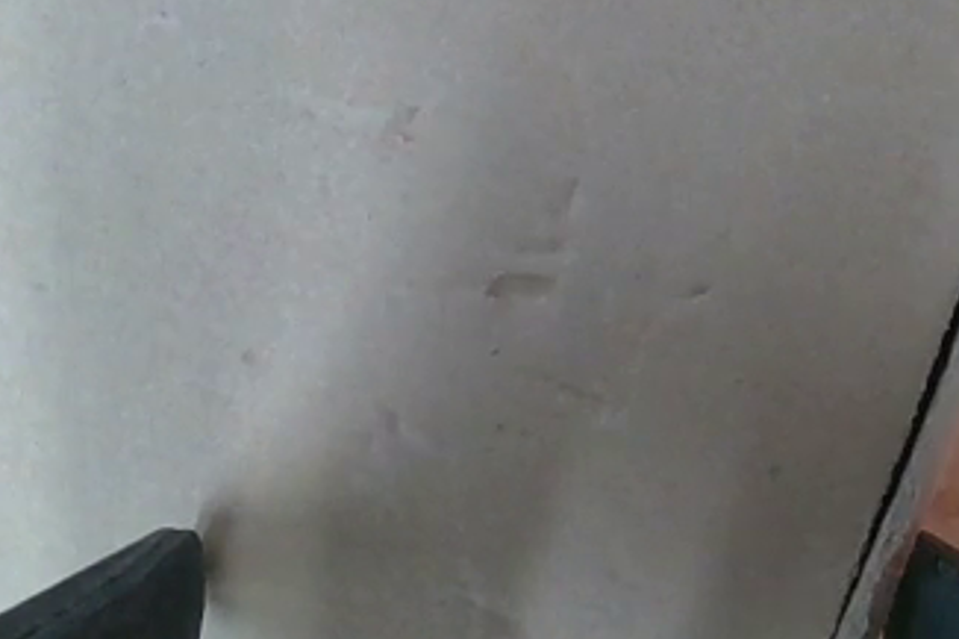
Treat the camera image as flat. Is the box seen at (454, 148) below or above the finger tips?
above
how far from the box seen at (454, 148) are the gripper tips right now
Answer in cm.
5.7 cm
